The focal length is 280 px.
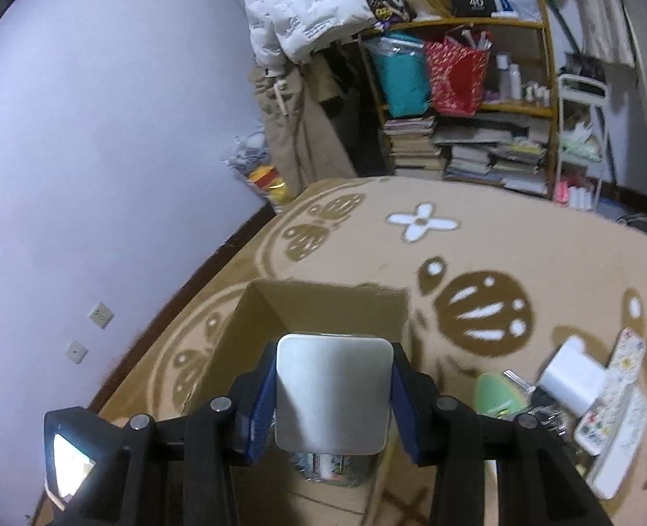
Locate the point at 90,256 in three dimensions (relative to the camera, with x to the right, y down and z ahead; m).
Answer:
(-0.886, -0.041, 0.800)

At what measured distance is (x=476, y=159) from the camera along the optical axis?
36.07 inches

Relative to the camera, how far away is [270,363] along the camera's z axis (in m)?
0.100

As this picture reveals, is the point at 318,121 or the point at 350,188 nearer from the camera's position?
the point at 350,188

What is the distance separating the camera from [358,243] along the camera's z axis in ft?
1.360

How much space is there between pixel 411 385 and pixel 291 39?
873 mm

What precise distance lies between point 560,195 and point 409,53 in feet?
2.497

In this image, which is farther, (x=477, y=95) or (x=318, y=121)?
(x=318, y=121)

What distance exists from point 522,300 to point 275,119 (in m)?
1.059

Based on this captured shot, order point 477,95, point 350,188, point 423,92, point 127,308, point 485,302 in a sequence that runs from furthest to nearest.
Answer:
point 127,308 → point 423,92 → point 477,95 → point 350,188 → point 485,302

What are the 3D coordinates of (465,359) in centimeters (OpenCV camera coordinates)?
(14.0, 9.5, 24.2)

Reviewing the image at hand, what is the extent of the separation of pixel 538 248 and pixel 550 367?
18.5 cm

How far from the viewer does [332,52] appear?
36.24 inches

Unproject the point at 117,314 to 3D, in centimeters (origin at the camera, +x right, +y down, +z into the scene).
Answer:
(-85.0, 19.6, 92.0)

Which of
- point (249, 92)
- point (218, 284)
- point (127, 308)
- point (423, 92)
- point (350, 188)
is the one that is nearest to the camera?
point (218, 284)

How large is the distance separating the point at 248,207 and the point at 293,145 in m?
0.403

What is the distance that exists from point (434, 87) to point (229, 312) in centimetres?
88.1

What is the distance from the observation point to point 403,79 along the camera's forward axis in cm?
78.5

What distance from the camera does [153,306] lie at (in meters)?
1.046

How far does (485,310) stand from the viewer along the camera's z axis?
0.883 feet

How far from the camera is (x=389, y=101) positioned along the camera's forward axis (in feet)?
2.946

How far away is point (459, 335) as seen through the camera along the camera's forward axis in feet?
0.859
